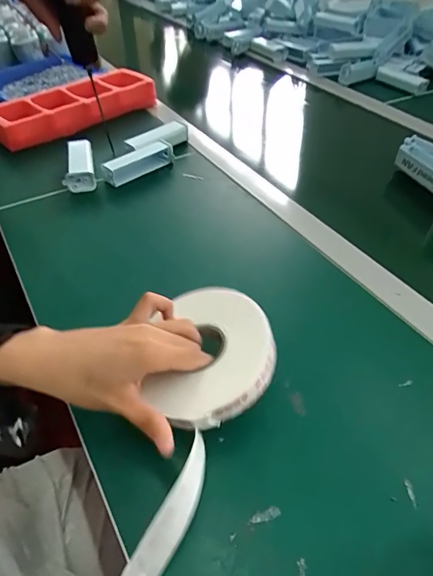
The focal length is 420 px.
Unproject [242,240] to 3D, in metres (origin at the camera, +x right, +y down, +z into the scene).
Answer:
(0.033, -0.061, 0.536)

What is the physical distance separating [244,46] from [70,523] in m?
1.028

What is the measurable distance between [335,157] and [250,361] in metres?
0.922

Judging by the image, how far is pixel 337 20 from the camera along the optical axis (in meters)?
0.942

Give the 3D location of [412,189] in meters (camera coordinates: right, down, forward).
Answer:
(0.267, -0.135, 0.570)

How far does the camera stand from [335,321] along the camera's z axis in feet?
1.421

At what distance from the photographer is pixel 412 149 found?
22.83 inches

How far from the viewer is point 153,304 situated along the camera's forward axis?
1.099ft

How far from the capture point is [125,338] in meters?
0.289

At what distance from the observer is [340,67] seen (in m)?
0.855

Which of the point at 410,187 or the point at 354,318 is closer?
the point at 354,318

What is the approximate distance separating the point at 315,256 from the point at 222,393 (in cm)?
23.8

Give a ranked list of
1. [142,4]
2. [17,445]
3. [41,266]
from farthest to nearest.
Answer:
[142,4]
[41,266]
[17,445]

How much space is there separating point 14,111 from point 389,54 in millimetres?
734

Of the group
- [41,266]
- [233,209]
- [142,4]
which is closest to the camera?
[233,209]

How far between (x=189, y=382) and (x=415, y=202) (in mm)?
430

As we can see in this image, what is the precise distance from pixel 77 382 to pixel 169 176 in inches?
14.85

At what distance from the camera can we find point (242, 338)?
319 millimetres

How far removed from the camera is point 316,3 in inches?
40.49

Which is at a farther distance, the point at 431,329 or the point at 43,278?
the point at 43,278

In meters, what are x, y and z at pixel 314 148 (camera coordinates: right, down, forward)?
(0.271, -0.386, 1.155)

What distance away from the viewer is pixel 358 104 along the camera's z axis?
0.779m

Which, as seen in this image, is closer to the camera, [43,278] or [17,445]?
[17,445]
